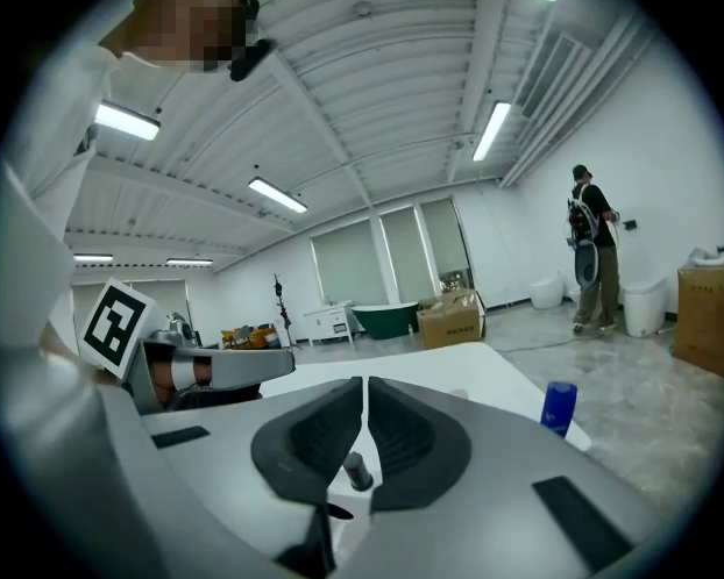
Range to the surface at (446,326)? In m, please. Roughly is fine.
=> 2.1
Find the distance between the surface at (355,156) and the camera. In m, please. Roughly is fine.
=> 2.3
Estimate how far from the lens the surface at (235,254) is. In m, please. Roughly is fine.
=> 4.3
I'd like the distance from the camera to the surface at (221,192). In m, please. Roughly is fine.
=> 2.1
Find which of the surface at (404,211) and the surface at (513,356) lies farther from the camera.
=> surface at (404,211)
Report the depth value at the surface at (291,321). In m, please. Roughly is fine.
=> 4.4
